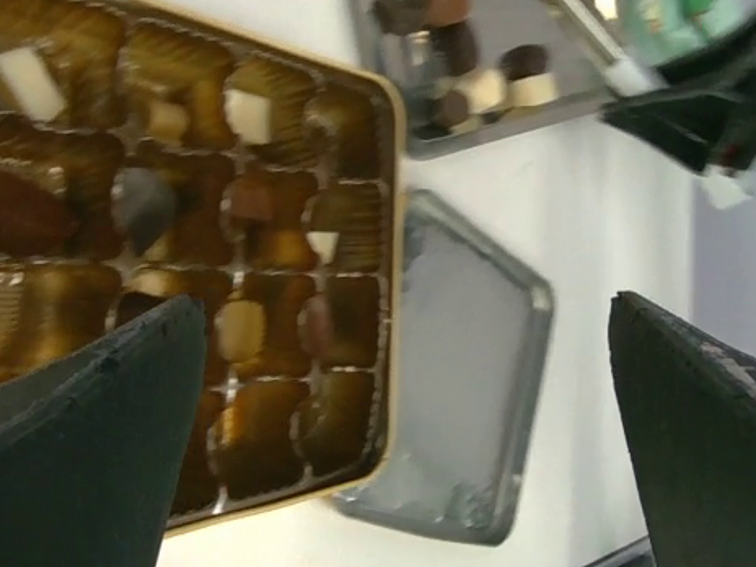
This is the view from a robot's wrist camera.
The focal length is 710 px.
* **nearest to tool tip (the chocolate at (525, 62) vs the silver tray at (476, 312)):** the silver tray
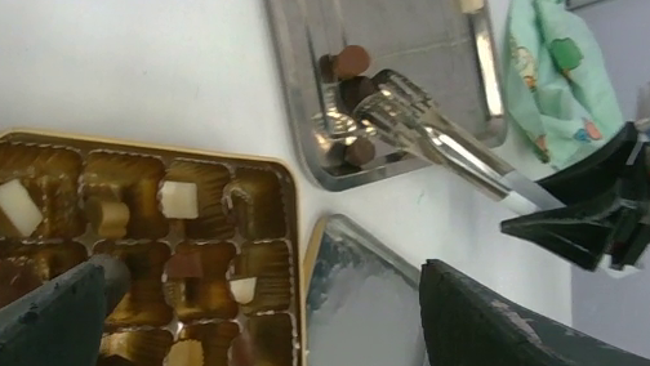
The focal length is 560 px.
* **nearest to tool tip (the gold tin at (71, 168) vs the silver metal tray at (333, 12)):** the gold tin
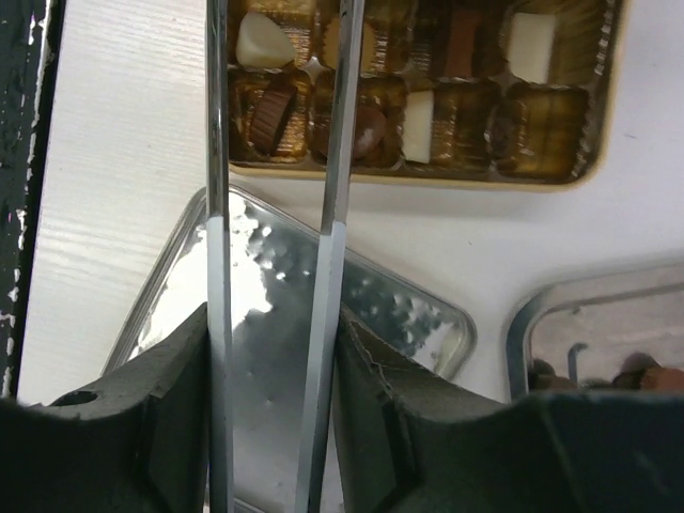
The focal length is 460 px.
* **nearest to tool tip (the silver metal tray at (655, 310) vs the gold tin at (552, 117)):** the gold tin
